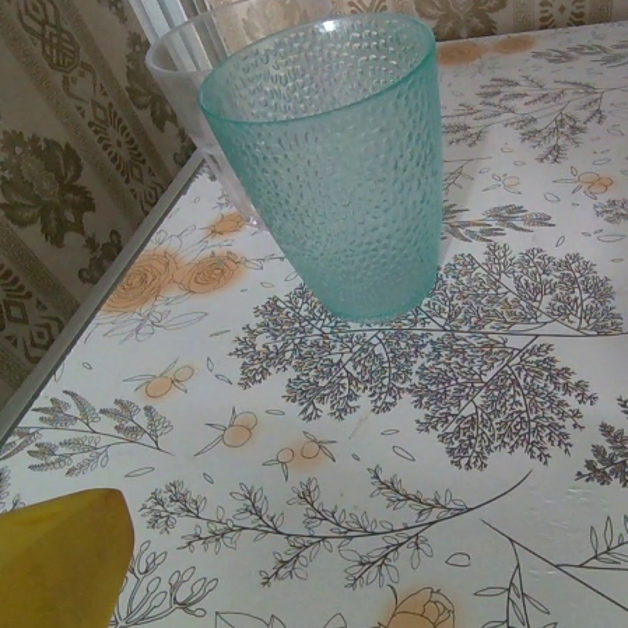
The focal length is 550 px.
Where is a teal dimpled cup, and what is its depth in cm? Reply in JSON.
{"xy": [365, 144], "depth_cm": 15.6}
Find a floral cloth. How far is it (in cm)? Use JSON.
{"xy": [456, 473], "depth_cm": 17.5}
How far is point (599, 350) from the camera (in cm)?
19.5
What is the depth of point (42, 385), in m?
0.239
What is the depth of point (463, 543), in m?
0.159
